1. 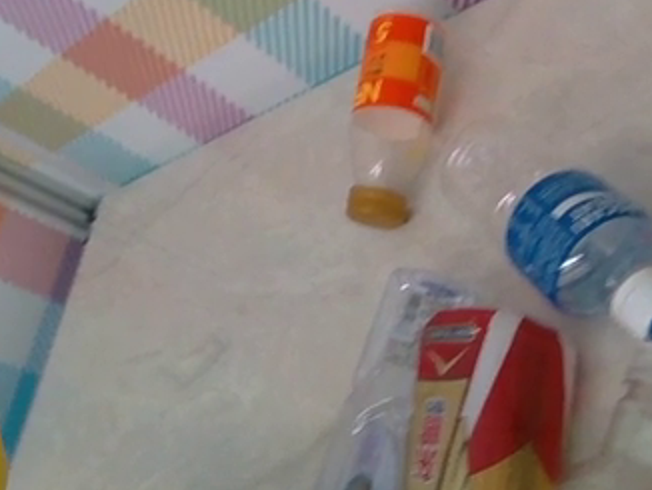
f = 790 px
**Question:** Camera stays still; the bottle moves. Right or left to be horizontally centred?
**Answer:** left

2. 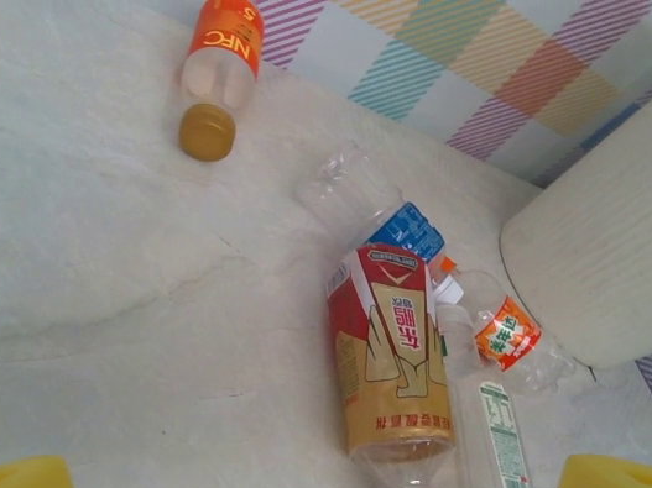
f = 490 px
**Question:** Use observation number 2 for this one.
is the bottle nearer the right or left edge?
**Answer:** left

